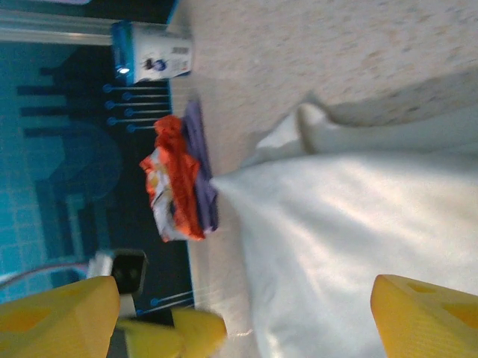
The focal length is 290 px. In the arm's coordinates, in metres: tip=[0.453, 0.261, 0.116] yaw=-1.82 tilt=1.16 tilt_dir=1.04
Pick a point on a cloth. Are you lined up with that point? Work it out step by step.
Cloth: pixel (358, 224)
Spot straight below the gripper: (440, 239)
Gap right in the image ~ -0.033 m
Gap up in the image ~ -0.002 m
Image right, in the arm's axes = (cos(yaw), sin(yaw)) = (cos(-1.82), sin(-1.82)) = (-0.247, -0.969)
Image up, in the arm's axes = (-sin(yaw), cos(yaw)) = (0.969, -0.247)
Move = gap right * image right + gap up * image up = -0.033 * (-0.247, -0.969) + (-0.002) * (0.969, -0.247) = (0.006, 0.032) m
New position = tip + move = (0.453, 0.261) + (0.006, 0.032) = (0.459, 0.293) m
Distance to move = sqrt(0.006**2 + 0.032**2) = 0.033 m
Lined up (within 0.02 m)? 0.033 >= 0.02, so no
